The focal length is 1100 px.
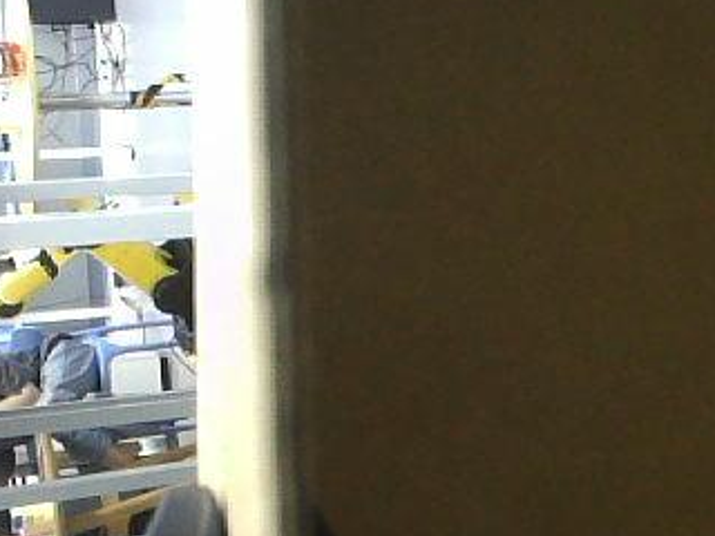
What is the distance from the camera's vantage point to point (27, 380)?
4.52 m

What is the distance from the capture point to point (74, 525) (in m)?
3.37

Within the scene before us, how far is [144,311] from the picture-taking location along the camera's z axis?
186.64 inches

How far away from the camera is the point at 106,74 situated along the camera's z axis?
5838 millimetres

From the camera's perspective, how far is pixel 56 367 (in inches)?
176.36
